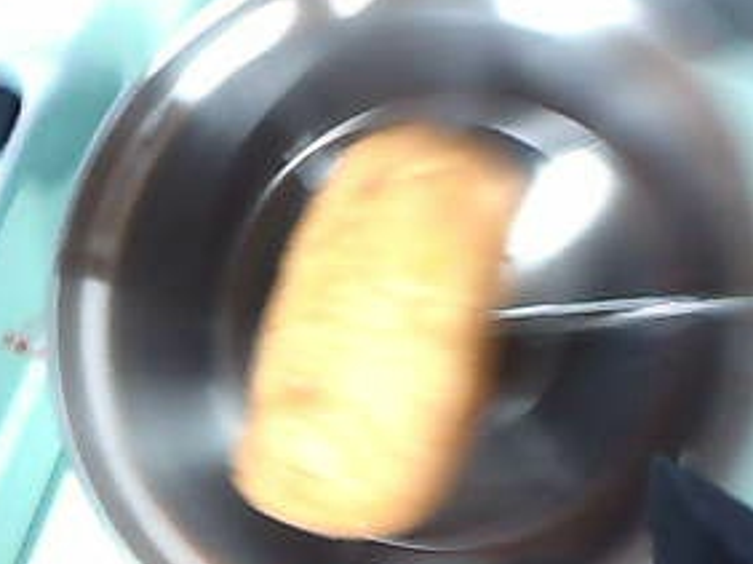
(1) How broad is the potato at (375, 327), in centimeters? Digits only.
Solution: 5.2
